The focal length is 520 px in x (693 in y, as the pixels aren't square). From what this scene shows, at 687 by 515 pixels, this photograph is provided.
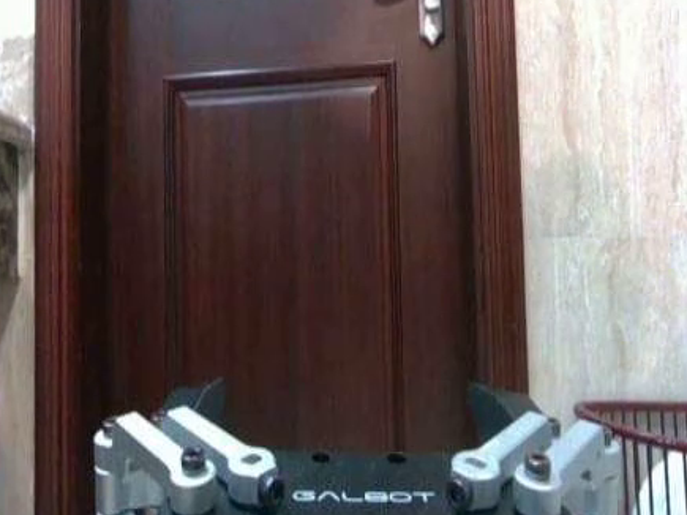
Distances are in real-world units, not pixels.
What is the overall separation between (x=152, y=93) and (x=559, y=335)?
0.790 m

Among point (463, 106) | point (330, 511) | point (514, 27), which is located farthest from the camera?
point (463, 106)

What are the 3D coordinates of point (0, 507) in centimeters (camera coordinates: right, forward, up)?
(-59.3, 87.3, -32.4)

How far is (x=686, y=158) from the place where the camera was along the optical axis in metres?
0.818

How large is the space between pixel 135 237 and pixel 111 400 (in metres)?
0.233

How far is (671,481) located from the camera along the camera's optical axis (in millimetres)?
656

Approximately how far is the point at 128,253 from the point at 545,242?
2.431ft

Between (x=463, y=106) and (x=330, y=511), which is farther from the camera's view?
(x=463, y=106)

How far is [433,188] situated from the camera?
934 millimetres

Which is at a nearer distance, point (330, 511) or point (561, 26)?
point (330, 511)

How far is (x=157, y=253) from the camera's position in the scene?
0.961 m

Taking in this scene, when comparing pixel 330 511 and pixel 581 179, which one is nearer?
pixel 330 511

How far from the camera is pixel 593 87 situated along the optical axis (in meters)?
0.829

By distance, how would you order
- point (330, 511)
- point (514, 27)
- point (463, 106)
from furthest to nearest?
point (463, 106) → point (514, 27) → point (330, 511)

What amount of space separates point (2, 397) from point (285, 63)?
0.667 m

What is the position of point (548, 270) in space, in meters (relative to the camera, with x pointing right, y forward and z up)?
(0.324, 0.829, -0.015)

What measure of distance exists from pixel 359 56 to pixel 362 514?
0.883 metres

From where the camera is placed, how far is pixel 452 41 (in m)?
0.931

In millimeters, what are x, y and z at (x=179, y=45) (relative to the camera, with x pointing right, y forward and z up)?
(-317, 961, 307)

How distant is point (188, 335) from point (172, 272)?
0.309 feet

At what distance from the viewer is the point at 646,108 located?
823 millimetres

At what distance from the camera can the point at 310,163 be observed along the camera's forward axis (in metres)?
0.949

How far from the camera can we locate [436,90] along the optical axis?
0.935 metres
